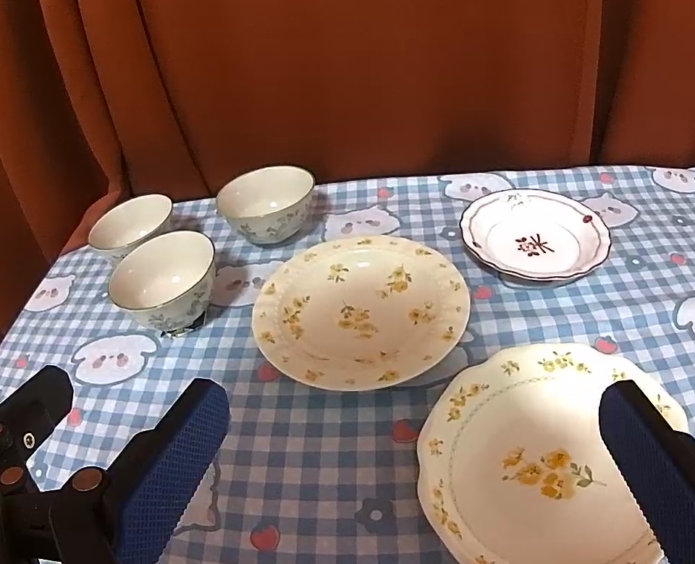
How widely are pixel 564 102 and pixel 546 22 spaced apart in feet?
0.405

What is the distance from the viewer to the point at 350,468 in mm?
330

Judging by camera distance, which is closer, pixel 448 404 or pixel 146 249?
pixel 448 404

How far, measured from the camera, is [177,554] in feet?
0.931

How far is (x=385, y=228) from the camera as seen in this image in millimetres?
567

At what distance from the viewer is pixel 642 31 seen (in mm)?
452

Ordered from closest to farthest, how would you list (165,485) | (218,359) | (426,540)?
1. (165,485)
2. (426,540)
3. (218,359)

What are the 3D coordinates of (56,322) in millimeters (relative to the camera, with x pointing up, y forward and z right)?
(-59, 509, -396)

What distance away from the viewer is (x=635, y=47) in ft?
1.552

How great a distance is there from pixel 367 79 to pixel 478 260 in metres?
0.281

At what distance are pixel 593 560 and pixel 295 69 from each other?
0.616 metres

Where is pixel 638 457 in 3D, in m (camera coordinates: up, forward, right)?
(-0.041, 0.078, 0.063)

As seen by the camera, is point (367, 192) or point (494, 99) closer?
point (494, 99)

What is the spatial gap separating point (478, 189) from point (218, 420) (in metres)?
0.573

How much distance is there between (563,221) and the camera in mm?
504

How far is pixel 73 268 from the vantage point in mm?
599

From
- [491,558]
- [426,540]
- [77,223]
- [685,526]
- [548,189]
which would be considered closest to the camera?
[685,526]

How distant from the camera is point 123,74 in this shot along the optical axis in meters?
0.518

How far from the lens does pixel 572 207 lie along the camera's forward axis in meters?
0.500

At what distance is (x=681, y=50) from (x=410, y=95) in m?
0.425

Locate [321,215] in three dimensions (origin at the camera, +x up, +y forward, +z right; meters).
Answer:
(0.090, 0.607, -0.036)

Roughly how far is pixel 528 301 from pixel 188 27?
0.543 metres

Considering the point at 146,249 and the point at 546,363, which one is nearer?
the point at 546,363
